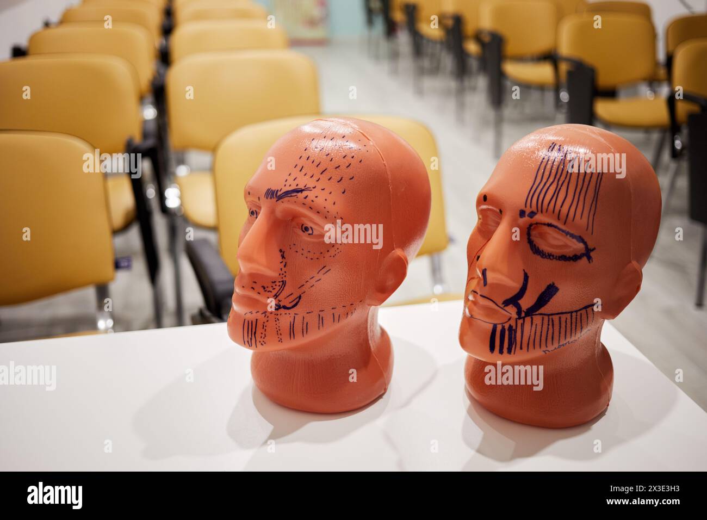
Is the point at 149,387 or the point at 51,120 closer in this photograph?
the point at 149,387

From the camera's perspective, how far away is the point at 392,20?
22.0 feet

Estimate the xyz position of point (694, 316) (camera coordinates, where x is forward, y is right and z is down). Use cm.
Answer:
(221, 117, 19)

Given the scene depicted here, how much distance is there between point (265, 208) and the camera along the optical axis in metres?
0.87

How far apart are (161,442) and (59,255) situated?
0.74 meters

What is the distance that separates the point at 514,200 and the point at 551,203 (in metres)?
0.05

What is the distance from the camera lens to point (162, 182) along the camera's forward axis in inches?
87.4

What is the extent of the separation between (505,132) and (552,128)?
3722 millimetres

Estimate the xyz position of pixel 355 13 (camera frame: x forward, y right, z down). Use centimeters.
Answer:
(877, 3, -335)

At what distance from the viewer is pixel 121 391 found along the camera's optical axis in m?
1.03

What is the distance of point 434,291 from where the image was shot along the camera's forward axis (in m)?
1.73

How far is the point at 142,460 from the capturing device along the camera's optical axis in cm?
88

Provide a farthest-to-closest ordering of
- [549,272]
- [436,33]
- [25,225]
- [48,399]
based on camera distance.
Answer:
[436,33]
[25,225]
[48,399]
[549,272]

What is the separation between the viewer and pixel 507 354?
852mm

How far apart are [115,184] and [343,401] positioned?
1686mm

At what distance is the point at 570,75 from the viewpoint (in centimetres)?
300

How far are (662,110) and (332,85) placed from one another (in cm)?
340

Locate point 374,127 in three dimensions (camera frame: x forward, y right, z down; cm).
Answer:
(90, 3, -18)

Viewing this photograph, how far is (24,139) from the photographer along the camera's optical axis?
4.68ft

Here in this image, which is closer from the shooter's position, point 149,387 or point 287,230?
point 287,230

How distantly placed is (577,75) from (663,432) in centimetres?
238

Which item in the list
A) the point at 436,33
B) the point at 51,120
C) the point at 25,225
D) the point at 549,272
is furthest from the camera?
the point at 436,33

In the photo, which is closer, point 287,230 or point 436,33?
point 287,230
